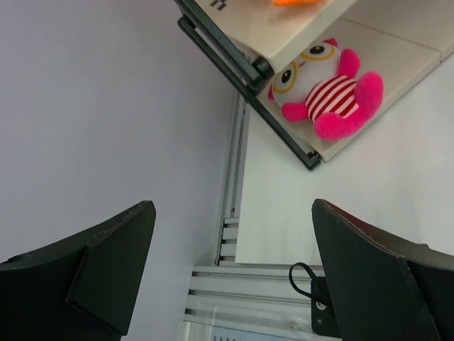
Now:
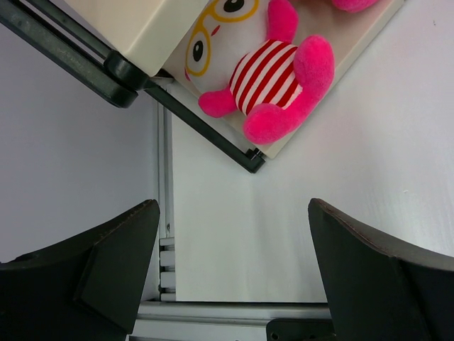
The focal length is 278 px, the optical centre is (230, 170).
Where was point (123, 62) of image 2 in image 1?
[265, 62]
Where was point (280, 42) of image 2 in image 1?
[346, 76]
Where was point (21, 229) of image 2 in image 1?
[143, 176]
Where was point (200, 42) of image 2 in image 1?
[289, 70]
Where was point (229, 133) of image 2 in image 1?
[297, 138]
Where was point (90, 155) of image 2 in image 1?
[187, 143]
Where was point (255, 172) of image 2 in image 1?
[311, 169]
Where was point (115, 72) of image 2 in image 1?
[260, 67]
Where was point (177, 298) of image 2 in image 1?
[236, 261]
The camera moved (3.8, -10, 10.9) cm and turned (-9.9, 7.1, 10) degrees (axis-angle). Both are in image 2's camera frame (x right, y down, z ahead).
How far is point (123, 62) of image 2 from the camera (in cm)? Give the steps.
Same point in image 1: (265, 62)
Lens distortion: small
Corrected for the turn = (265, 62) rotated by (9.9, -7.1, -10) degrees = (207, 1)
Disparity in x = 207 − 123 = 84 px
Pixels from centre = 207 − 230 = -23 px
Depth = (focal length × move right − pixels from centre × move ahead) ÷ disparity = (278 × 3.8 − (-23) × 10.9) ÷ 84 = (1056.4 − (-250.7)) ÷ 84 = 1307.1 ÷ 84 = 15.6 cm
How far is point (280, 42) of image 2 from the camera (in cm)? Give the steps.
Same point in image 1: (346, 76)
Lens distortion: small
Corrected for the turn = (346, 76) rotated by (9.9, -7.1, -10) degrees = (292, 7)
Disparity in y = 7 − 42 = -35 px
Pixels from centre = 7 − 170 = -163 px
Depth = (focal length × move down − pixels from centre × move ahead) ÷ disparity = (278 × (-10) − (-163) × 10.9) ÷ (-35) = (-2780 − (-1776.7)) ÷ (-35) = -1003.3 ÷ (-35) = 28.7 cm
